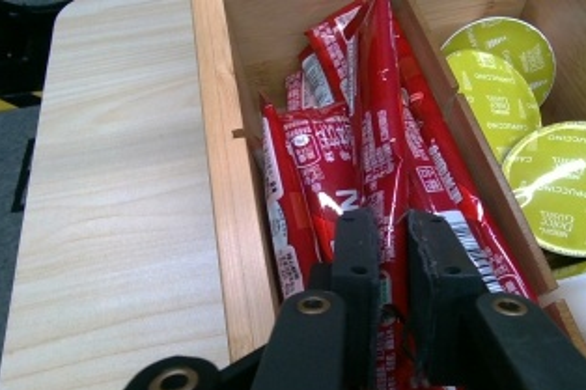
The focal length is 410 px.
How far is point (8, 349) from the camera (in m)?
0.168
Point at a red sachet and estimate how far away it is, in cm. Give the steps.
Location: (295, 250)
Edges: (265, 201), (302, 194)
Size in pixels = √((302 − 265)² + (201 − 194)²) = 38 px
Physical size ≈ 1.1 cm
Depth = focal length × physical size ÷ size in pixels = 410 × 1.1 ÷ 38 = 11.9 cm
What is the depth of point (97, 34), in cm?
25.1
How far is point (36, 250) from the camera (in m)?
0.187
